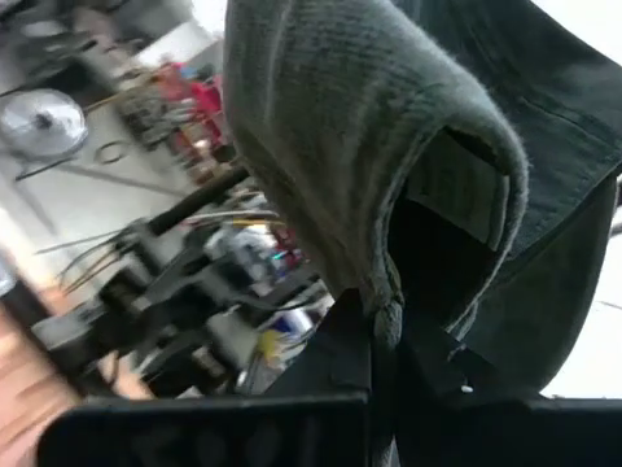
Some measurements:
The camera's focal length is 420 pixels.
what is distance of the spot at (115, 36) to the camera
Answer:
4.46 m
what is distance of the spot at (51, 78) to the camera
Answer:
3.92 m
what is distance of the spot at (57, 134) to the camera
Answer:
3.14 m
